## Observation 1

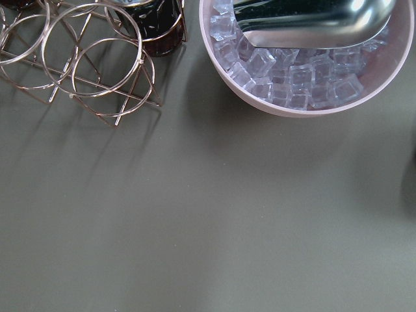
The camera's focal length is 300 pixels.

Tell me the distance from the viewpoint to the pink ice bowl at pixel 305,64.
That's 31.5 cm.
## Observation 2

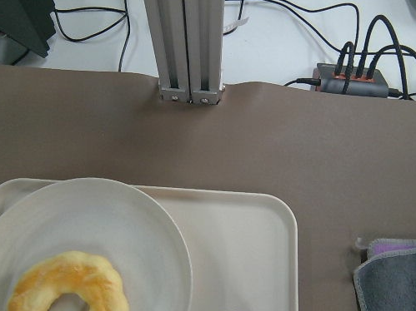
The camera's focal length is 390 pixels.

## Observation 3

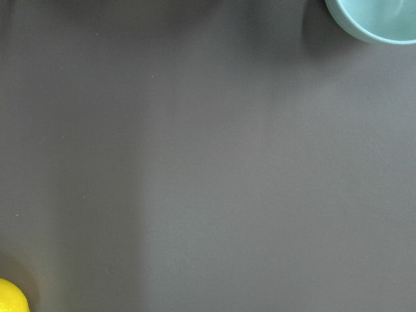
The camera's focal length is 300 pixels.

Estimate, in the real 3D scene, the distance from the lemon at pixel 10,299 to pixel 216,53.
The distance is about 31.5 cm.
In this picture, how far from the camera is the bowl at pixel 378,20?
30.5 cm or so.
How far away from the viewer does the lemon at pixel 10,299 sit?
I'd say 28.9 cm.
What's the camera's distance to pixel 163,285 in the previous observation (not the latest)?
Looks like 35.6 cm.
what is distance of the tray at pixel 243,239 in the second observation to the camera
Roughly 37.8 cm.
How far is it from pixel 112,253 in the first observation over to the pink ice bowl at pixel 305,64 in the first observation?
About 30.0 cm apart.
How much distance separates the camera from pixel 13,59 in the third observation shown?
29.5 cm, roughly.
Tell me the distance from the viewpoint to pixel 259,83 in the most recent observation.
It's roughly 31.2 cm from the lens.
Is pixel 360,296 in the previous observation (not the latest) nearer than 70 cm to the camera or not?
yes
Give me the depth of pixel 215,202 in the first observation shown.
35.3 cm.
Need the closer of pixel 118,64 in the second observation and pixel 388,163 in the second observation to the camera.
That would be pixel 388,163 in the second observation.
